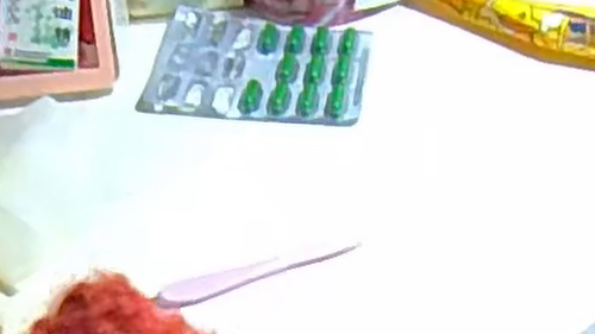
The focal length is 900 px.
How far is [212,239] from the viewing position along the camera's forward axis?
1.430 feet

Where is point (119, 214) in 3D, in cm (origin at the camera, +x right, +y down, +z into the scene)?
(-8.7, 2.3, 43.7)

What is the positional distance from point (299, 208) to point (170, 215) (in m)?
0.063

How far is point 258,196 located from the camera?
1.481 ft

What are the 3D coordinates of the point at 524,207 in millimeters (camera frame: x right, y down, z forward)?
(108, 19, 430)

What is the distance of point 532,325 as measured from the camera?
1.232ft

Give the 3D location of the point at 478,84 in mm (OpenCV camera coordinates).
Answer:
(98, -45, 489)

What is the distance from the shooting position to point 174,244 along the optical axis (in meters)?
0.432

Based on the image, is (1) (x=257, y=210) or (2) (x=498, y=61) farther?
(2) (x=498, y=61)

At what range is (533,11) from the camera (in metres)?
0.487

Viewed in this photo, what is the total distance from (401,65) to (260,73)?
7.9cm

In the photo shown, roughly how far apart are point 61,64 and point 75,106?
0.092ft

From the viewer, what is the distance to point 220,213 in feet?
1.461

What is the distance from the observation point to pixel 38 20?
0.477 meters

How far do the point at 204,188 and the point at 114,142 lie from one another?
2.16 inches

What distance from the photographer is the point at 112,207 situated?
440 mm

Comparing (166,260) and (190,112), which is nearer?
(166,260)

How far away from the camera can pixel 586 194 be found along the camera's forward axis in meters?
0.432

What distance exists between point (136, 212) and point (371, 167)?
12.0 cm

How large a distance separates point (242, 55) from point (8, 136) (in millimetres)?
138
